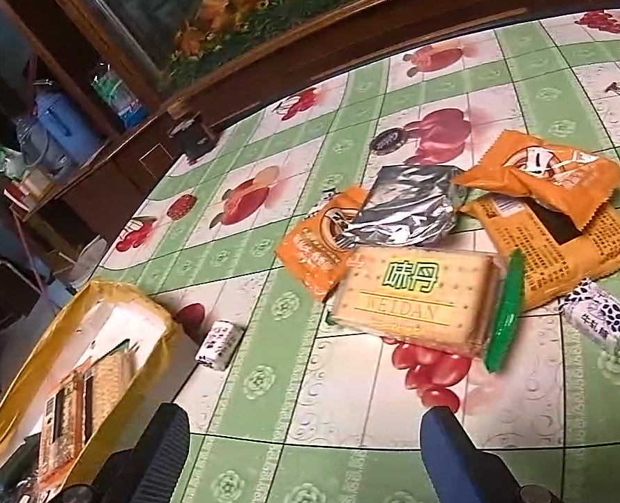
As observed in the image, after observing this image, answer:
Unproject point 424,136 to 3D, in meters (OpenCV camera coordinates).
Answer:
(0.098, -0.101, 0.355)

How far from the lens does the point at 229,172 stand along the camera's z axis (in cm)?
52.9

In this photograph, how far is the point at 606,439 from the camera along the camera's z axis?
13.1 centimetres

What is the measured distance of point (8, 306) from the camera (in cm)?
313.3

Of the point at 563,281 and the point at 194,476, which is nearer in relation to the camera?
the point at 563,281

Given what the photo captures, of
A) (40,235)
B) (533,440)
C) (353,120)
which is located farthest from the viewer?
(40,235)

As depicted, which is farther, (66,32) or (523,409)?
(66,32)

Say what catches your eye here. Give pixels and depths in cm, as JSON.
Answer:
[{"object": "Weidan cracker pack", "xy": [411, 301], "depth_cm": 20.5}]

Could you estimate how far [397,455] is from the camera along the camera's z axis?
0.18 metres

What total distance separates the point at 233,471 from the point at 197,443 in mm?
39

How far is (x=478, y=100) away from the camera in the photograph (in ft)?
1.16

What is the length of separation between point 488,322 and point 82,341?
38.9 cm

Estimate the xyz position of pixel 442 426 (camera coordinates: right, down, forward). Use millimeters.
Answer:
(34, 43, 98)

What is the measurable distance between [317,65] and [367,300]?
1141 mm

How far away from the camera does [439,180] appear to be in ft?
0.86

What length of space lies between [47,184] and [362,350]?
200.8 centimetres

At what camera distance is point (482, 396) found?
0.17m

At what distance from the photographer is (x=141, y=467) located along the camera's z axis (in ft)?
0.27
